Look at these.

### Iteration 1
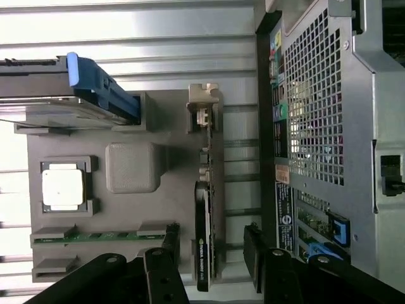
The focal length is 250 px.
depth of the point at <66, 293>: 8 cm
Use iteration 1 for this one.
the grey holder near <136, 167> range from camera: 14 cm
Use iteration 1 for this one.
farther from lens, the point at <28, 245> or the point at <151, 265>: the point at <28, 245>

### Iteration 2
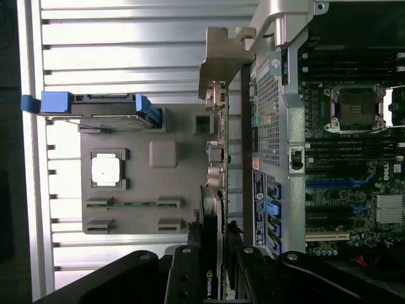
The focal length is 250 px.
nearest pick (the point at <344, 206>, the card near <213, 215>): the card near <213, 215>
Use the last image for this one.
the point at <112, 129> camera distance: 38 cm
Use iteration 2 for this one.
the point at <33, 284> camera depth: 41 cm

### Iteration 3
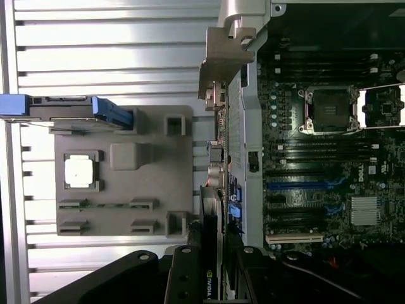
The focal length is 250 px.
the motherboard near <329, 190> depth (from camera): 39 cm
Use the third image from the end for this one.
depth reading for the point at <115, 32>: 28 cm

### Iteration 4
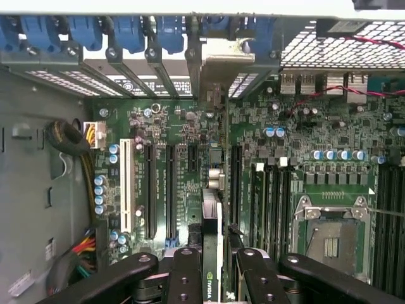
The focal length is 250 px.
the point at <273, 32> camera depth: 11 cm
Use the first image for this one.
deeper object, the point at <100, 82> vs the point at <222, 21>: the point at <222, 21>
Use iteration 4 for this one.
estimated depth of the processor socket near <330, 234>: 24 cm
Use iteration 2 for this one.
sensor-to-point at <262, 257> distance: 10 cm
